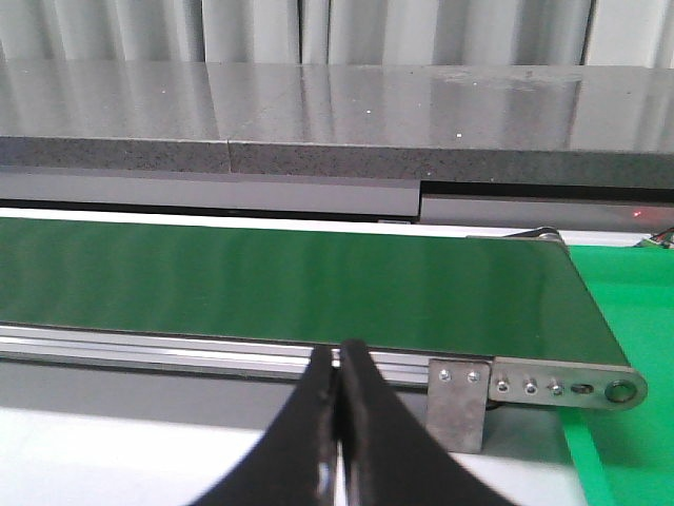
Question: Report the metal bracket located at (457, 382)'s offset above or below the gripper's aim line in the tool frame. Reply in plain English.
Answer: Move 11.0 centimeters down.

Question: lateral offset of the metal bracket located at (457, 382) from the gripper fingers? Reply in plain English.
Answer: I'd say 6.7 centimeters to the right.

